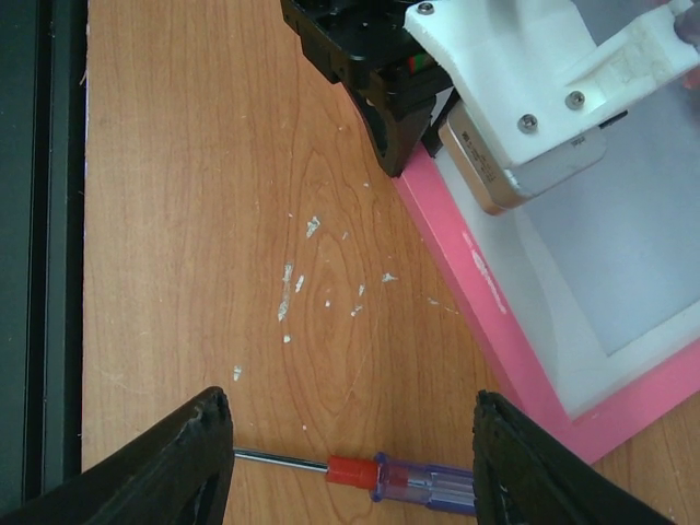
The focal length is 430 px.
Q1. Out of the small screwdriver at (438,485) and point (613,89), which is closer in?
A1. point (613,89)

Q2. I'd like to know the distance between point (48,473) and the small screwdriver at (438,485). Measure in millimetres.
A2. 195

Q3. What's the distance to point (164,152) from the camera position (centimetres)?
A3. 24.6

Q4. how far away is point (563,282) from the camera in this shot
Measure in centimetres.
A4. 26.7

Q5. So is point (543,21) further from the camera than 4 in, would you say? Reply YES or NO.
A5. YES

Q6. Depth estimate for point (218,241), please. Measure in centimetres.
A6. 24.2

